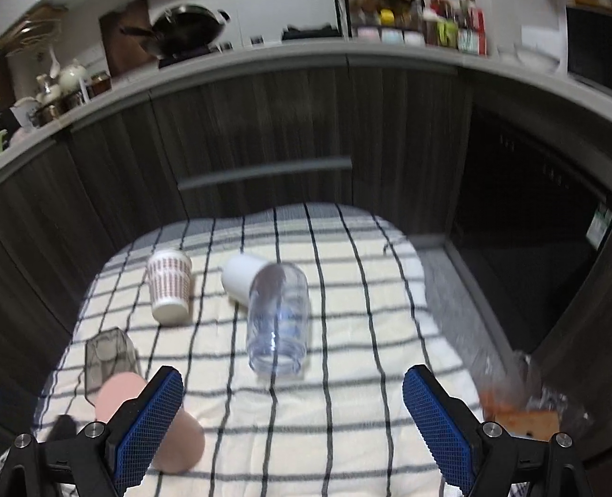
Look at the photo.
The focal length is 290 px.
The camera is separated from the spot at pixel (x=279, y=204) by 102.0cm.
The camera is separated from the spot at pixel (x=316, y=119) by 84.3cm.
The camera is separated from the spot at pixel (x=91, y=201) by 91.0cm.
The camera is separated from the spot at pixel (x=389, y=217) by 107.9cm.
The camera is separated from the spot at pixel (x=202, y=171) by 91.5cm.
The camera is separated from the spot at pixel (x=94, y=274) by 90.5cm.
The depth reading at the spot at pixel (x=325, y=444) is 23.7cm.
